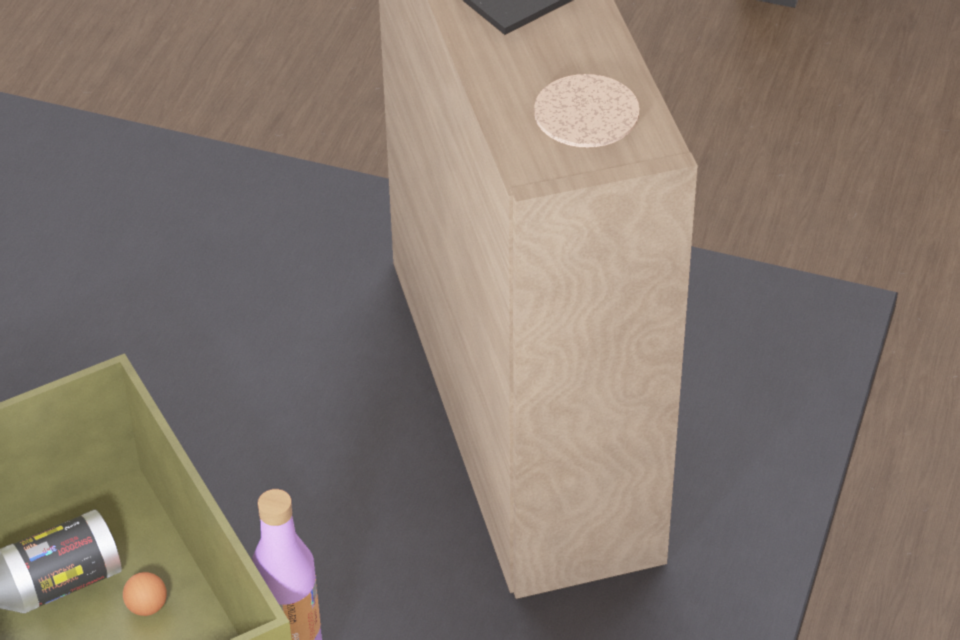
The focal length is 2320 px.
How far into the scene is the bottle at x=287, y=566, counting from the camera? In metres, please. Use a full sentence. Relative to the camera, the bottle at x=287, y=566 sits at a depth of 2.16 m.
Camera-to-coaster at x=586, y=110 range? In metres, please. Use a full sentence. The z-distance from the camera to the coaster at x=586, y=110 is 2.00 m.
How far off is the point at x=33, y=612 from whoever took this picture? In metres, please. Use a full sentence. From the lens, the point at x=33, y=612 is about 2.32 m away.
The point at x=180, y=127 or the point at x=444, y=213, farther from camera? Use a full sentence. Between the point at x=444, y=213 and the point at x=180, y=127, the one that lies farther from the camera is the point at x=180, y=127.
